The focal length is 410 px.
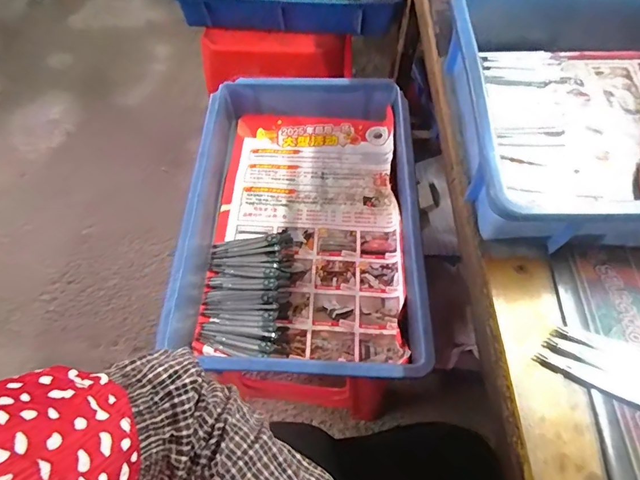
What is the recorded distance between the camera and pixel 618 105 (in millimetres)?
464

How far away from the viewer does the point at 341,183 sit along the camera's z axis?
61.9 centimetres

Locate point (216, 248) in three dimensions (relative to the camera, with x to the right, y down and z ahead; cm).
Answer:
(-14.4, 1.2, 56.1)

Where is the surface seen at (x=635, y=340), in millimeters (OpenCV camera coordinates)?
(251, 80, 344)

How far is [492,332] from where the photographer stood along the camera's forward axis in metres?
0.354

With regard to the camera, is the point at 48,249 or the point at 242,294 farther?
the point at 48,249

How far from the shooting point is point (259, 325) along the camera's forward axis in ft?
1.668

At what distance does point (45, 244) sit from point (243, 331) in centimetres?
89.0

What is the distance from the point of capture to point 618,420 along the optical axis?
1.042 ft

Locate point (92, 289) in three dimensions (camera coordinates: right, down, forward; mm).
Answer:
(-596, 130, 1042)

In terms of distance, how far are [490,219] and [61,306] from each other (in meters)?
1.070

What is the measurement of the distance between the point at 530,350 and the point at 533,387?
2.8cm

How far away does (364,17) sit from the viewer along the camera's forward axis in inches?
29.09

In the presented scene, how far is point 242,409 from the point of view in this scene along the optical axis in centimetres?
32.2

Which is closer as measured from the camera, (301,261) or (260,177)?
(301,261)

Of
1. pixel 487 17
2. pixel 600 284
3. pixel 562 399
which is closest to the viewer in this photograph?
pixel 562 399

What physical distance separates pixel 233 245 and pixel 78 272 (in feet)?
2.424

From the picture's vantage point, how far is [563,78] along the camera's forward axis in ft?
1.572

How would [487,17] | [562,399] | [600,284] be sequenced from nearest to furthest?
[562,399] → [600,284] → [487,17]

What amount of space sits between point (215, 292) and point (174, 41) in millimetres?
1485

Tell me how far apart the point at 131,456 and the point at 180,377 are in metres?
0.065

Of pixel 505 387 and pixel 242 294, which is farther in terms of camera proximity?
pixel 242 294

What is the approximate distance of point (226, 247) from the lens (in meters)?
0.560
